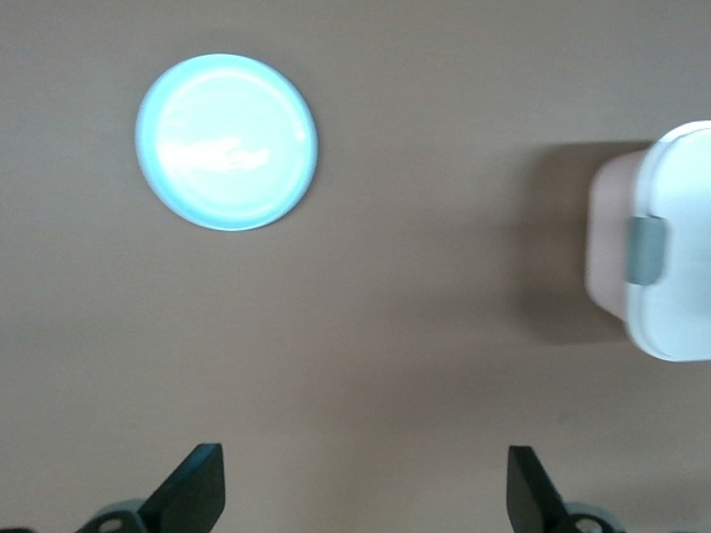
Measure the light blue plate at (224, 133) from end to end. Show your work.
Actual size ≈ 19.2 cm
Endpoints: (136, 142), (316, 142)
Size in the image = 316 - 136 = 180 px
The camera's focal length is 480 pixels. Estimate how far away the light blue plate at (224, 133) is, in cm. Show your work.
Distance = focal length * actual size / size in the image = 480 * 19.2 / 180 = 51.2 cm
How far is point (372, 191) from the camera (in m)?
0.569
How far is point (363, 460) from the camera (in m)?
0.644
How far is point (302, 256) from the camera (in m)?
0.576
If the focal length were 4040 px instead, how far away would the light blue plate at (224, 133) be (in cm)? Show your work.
Distance = focal length * actual size / size in the image = 4040 * 19.2 / 180 = 430.9 cm
